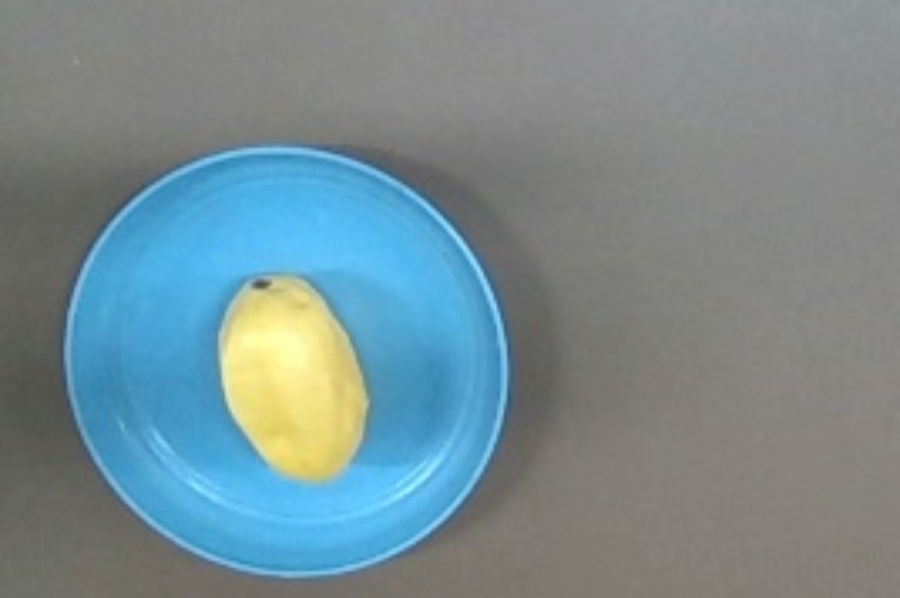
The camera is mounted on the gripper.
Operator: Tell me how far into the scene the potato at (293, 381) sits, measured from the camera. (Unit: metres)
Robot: That's 0.527 metres.
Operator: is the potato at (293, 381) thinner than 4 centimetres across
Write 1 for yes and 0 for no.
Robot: 0
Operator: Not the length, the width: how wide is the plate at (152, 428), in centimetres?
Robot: That'd be about 19.9 centimetres.
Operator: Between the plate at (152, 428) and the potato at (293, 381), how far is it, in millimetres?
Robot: Somewhere around 108 millimetres.
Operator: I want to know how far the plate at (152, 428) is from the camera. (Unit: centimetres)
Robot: 59.3 centimetres, roughly.
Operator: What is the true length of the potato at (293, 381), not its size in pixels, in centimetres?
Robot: Roughly 8.7 centimetres at its longest.
